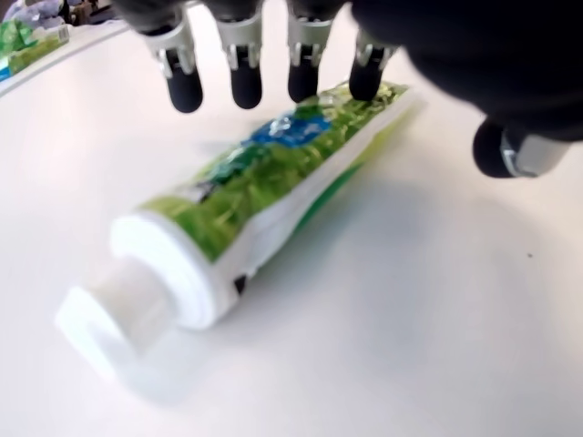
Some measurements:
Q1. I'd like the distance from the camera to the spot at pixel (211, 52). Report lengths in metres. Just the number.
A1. 0.256

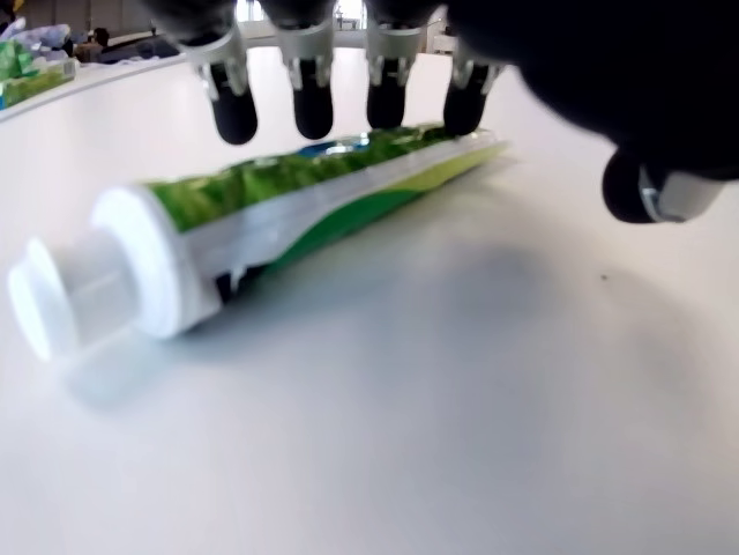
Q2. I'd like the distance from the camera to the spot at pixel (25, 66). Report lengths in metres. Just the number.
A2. 0.451

